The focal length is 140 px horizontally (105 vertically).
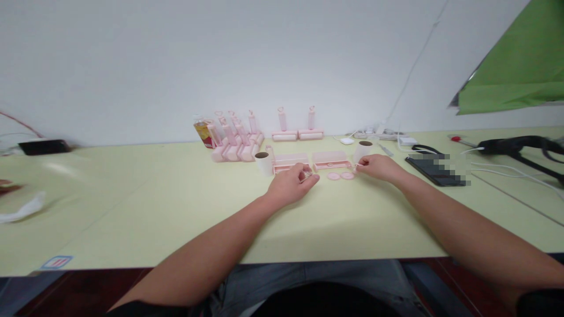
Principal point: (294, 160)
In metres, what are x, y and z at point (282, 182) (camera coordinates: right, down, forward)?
(-0.023, 0.057, 0.284)

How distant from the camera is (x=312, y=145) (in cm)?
61.5

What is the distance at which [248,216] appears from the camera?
0.254 meters

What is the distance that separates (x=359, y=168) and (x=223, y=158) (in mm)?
461

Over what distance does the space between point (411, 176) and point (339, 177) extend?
17.2 centimetres

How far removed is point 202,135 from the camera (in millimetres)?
595

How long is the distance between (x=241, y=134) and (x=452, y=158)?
771 millimetres

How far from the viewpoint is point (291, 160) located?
0.498 metres

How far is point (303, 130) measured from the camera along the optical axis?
0.656 m

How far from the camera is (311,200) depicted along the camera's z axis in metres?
0.373

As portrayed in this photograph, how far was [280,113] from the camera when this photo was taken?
1.924 ft

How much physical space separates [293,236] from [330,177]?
0.227 metres

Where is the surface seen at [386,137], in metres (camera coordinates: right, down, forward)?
(0.417, -0.140, 0.647)

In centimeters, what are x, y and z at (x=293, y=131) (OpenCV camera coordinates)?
(-0.3, -17.3, 65.2)

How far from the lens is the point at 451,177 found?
16.02 inches

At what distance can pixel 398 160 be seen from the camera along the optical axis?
19.82 inches
